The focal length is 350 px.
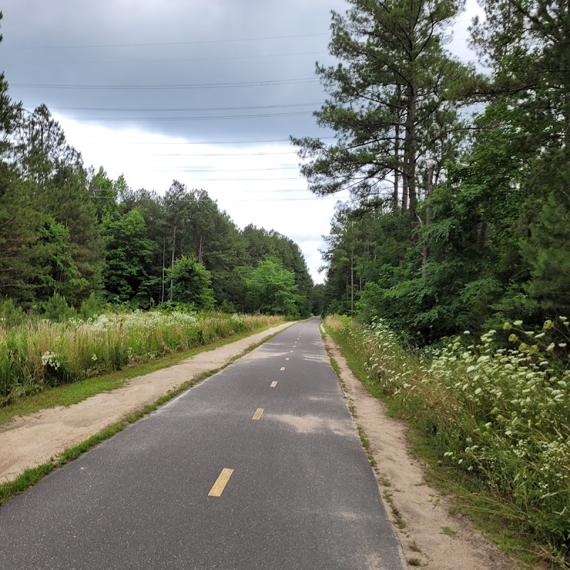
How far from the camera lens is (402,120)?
1623 cm

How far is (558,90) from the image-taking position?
23.5 ft

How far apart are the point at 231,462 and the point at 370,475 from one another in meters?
1.64

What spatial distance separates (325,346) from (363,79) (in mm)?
13199

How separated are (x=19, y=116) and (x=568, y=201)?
954 inches

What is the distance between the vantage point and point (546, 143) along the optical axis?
755cm

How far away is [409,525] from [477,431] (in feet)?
4.74

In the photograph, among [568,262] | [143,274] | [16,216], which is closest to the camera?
[568,262]

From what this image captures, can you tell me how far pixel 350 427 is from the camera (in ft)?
19.1

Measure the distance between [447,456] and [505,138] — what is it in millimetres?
7341

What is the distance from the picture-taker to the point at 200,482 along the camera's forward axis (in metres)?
3.62

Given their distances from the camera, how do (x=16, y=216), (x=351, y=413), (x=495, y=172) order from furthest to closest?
(x=16, y=216), (x=495, y=172), (x=351, y=413)

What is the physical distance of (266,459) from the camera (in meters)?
4.29

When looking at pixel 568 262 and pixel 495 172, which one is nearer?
pixel 568 262

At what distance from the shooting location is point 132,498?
128 inches

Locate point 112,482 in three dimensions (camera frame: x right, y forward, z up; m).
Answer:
(-1.73, 3.54, -1.98)

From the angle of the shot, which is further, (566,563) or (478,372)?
(478,372)

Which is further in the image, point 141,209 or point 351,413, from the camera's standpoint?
point 141,209

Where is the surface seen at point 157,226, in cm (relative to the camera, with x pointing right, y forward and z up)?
(-1950, 5403, 901)

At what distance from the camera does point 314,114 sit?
16.6 meters

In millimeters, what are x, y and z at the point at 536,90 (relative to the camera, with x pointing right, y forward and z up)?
(5353, 7512, 4153)

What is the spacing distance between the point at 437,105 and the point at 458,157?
2331 millimetres

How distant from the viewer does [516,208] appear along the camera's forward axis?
8.89 m
